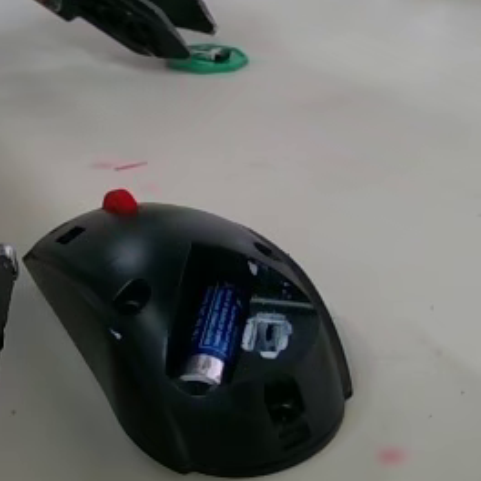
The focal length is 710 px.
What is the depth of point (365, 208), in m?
0.269
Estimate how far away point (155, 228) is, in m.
0.199
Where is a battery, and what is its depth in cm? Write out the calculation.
Location: (221, 308)
Edges: (194, 331), (238, 343)
Size in the image = √((238 − 194)² + (343 − 331)²) = 46 px
Real size ≈ 1.1 cm
Distance = focal length × real size ÷ size in the image = 710 × 1.1 ÷ 46 = 17.0 cm
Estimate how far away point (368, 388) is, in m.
0.186
